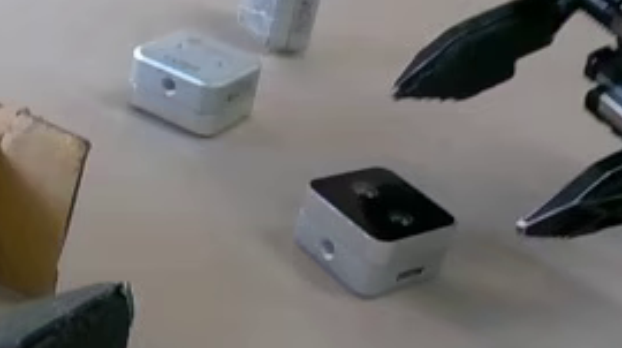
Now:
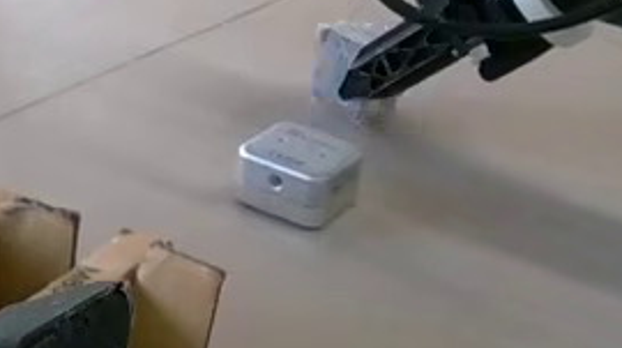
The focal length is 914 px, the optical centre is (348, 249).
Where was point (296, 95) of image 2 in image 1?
[205, 12]
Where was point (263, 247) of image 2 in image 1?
[150, 146]
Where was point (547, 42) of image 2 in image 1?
moved
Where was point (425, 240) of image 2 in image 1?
[317, 155]
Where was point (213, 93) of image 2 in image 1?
[118, 3]
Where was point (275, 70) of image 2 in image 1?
out of view
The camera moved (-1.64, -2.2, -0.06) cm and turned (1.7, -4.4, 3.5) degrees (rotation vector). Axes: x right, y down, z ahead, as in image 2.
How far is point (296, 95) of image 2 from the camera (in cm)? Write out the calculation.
Match in image 1: (205, 12)
Lens distortion: small
Without the rotation = (205, 12) rotated by (-1.7, 4.4, -3.5) degrees = (264, 50)
Disparity in y = 50 - 95 = -45 px
Pixels from centre = 50 - 249 = -199 px
Depth = (focal length * move down - pixels from centre * move ahead) / disparity = (914 * (-2.2) - (-199) * (-0.06)) / (-45) = (-2010.8 - 11.94) / (-45) = -2022.74 / (-45) = 44.9 cm
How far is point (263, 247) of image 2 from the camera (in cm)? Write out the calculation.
Match in image 1: (150, 146)
Lens distortion: small
Without the rotation = (150, 146) rotated by (-1.7, 4.4, -3.5) degrees = (218, 185)
Disparity in y = 185 - 247 = -62 px
Pixels from centre = 185 - 249 = -64 px
Depth = (focal length * move down - pixels from centre * move ahead) / disparity = (914 * (-2.2) - (-64) * (-0.06)) / (-62) = (-2010.8 - 3.84) / (-62) = -2014.64 / (-62) = 32.5 cm
